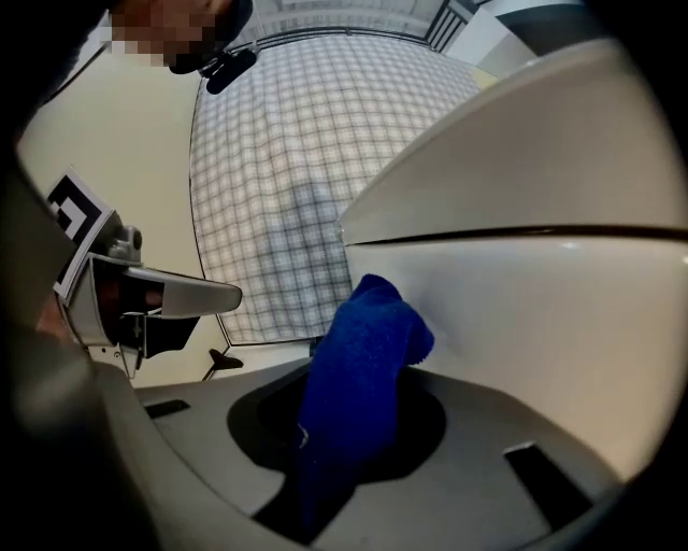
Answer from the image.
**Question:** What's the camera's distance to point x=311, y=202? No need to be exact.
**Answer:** The camera is 568 mm from point x=311, y=202.

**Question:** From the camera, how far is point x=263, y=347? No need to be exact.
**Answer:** About 691 mm from the camera.

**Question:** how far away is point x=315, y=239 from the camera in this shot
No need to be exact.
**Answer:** Point x=315, y=239 sits about 598 mm away.

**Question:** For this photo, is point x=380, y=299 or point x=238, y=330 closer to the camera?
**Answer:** Point x=380, y=299 is the nearer one.

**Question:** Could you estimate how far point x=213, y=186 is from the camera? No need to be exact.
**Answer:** It's 545 mm away.

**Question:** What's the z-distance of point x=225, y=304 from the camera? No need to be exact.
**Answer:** Maybe 132 mm.

